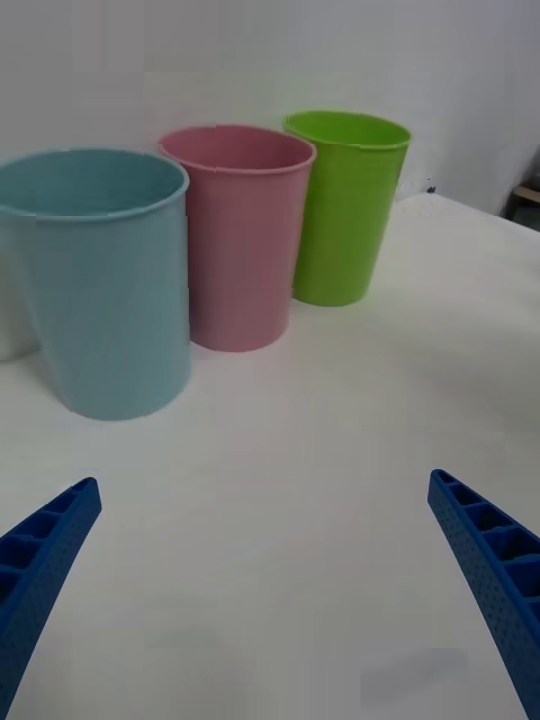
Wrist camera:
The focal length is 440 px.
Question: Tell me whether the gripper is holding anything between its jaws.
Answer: No, it's empty.

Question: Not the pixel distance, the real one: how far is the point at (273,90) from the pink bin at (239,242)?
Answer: 261 millimeters

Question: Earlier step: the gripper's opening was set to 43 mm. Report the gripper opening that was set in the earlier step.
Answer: The gripper opening was set to 43 mm.

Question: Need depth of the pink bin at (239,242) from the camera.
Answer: 449 millimeters

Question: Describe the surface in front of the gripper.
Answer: It is a plain, smooth white surface.

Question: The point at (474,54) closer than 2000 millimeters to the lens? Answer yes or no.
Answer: yes

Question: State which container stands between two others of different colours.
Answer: The pink container stands between the light blue one and the green one.

